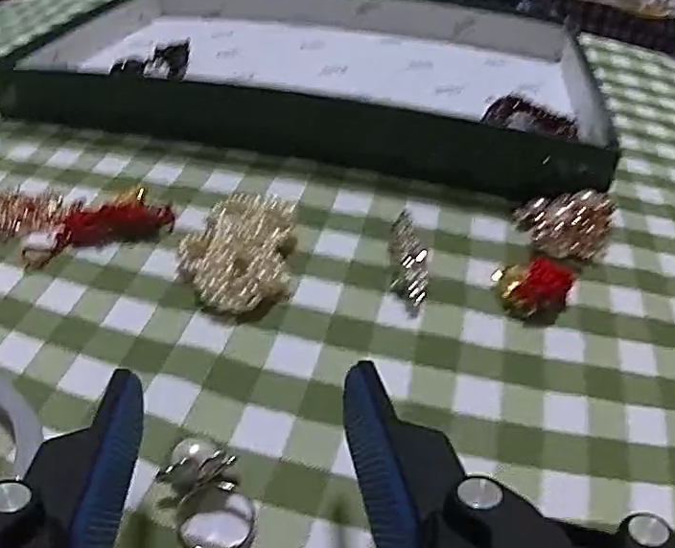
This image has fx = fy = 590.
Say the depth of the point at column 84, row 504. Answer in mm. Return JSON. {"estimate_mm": 71}
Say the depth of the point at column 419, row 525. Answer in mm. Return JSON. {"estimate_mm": 72}
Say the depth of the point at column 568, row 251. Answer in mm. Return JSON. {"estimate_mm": 215}
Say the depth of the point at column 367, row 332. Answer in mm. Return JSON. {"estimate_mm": 188}
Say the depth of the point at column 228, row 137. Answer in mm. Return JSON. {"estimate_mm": 268}
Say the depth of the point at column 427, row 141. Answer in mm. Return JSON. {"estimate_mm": 242}
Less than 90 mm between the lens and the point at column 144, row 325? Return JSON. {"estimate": false}
